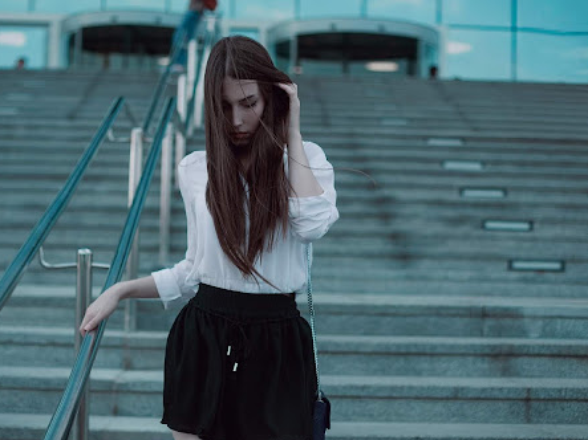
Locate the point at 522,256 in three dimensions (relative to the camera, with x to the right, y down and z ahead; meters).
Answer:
(1.42, 0.23, 4.91)

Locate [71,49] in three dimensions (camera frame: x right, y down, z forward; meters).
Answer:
(-4.99, -3.82, 17.03)

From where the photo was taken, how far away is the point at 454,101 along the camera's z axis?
28.5ft

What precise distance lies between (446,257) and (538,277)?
55 centimetres

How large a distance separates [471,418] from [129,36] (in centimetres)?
1564

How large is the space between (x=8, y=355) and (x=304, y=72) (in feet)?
48.7

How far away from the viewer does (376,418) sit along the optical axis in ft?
10.7

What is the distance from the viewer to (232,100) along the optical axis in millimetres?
1597

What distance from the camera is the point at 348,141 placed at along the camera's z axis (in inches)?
265

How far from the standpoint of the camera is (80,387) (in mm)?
1769

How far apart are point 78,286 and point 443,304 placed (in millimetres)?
1915

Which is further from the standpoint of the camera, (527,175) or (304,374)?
(527,175)

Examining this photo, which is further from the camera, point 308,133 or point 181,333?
point 308,133

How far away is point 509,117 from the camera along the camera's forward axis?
7865 millimetres

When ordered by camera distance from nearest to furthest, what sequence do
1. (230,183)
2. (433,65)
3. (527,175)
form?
(230,183)
(527,175)
(433,65)

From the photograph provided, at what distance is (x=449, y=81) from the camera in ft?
33.3

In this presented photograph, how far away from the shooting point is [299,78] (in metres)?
9.57

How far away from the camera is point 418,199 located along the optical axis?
5635 mm

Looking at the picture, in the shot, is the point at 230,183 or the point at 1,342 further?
the point at 1,342

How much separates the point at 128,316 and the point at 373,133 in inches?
158

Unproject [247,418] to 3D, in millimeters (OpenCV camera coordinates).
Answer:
(-96, 408, 1586)

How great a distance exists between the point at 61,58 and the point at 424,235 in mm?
13520

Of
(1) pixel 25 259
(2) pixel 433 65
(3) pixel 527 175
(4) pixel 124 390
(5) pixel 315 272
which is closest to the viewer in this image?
(1) pixel 25 259
